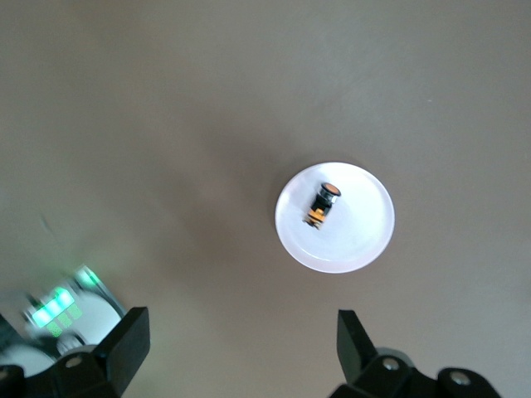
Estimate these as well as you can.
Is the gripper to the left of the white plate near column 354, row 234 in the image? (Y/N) Y
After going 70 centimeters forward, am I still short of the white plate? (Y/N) N
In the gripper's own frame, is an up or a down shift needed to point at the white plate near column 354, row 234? down
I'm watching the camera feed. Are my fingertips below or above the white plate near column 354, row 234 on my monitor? below
